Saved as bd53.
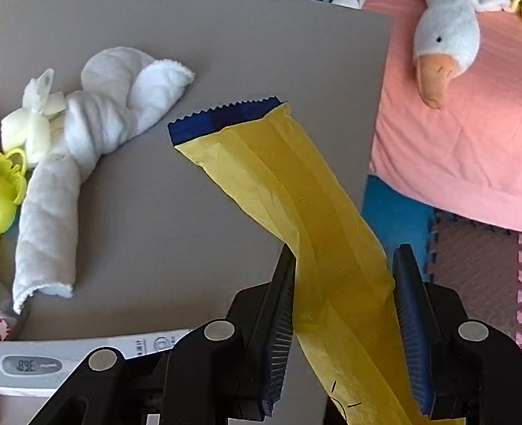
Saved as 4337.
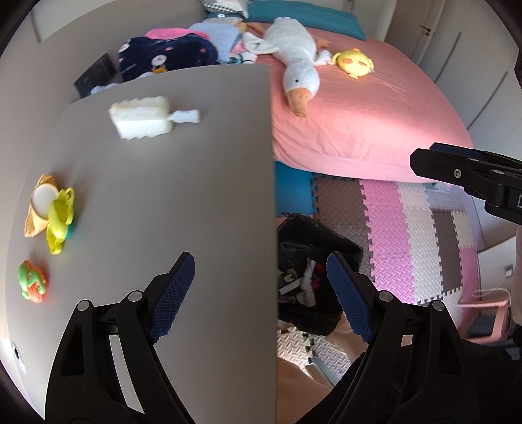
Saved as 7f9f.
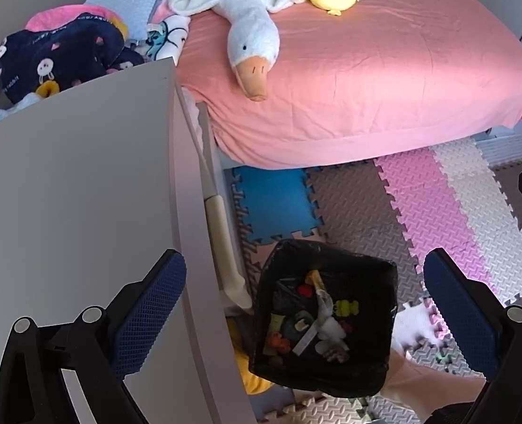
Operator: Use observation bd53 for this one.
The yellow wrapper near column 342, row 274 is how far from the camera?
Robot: Approximately 108 millimeters
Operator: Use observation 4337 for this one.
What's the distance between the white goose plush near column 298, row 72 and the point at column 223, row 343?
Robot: Approximately 791 millimeters
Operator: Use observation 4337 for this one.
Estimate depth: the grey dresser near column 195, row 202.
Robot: Approximately 176 millimeters
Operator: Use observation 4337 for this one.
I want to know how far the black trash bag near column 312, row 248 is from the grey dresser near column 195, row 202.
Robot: Approximately 775 millimeters
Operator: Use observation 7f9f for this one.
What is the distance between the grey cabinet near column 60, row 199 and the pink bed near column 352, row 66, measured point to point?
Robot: Approximately 769 millimeters
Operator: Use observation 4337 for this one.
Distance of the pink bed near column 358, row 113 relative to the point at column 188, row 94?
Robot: Approximately 711 millimeters
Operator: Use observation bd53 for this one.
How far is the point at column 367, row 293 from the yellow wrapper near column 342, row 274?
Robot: Approximately 9 millimeters
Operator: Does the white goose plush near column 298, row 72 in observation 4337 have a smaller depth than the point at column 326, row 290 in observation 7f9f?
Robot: Yes
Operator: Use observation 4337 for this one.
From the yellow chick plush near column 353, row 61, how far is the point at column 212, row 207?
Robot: Approximately 1057 millimeters
